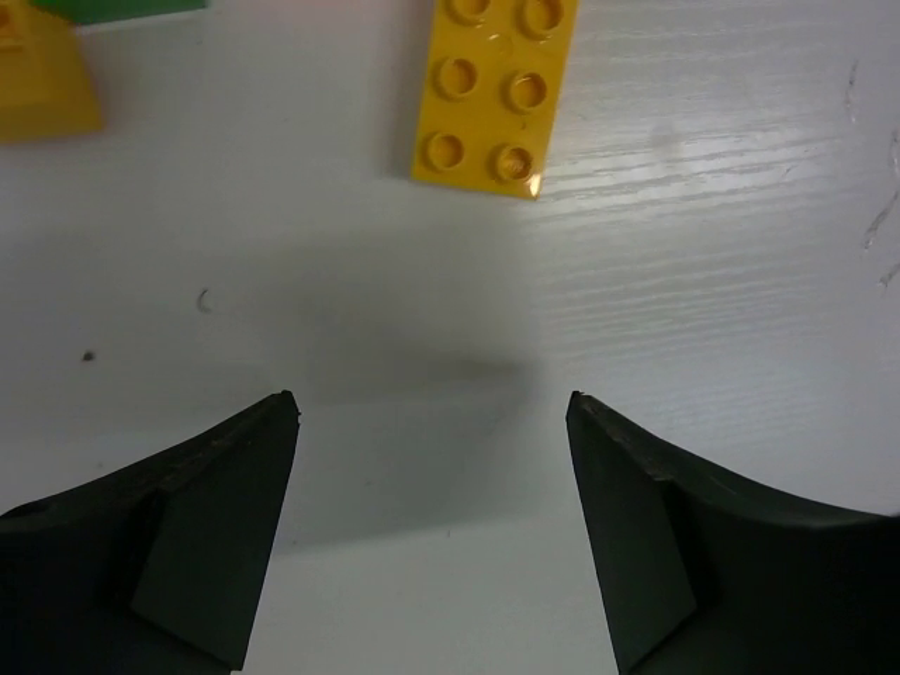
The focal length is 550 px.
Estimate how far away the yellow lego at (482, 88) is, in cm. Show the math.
Physical size ≈ 3.0 cm
Opposite edges: (426, 80), (556, 100)
Size in pixels = √((556 − 426)² + (100 − 80)²) = 132 px
Distance = focal length × physical size ÷ size in pixels = 550 × 3.0 ÷ 132 = 12.5 cm
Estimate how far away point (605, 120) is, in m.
0.147
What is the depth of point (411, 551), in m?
0.183
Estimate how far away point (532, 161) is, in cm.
12.8
